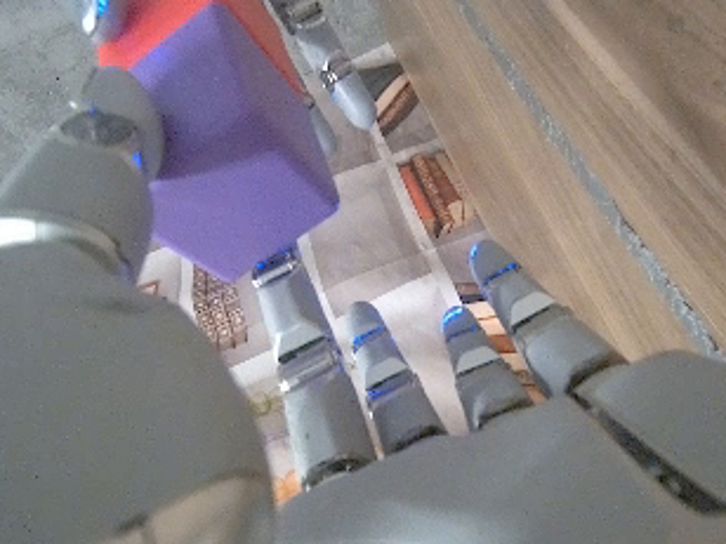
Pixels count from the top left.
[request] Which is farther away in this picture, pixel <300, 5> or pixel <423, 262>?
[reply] pixel <423, 262>
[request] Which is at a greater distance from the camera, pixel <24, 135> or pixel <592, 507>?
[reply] pixel <24, 135>
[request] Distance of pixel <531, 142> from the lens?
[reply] 41.2 cm
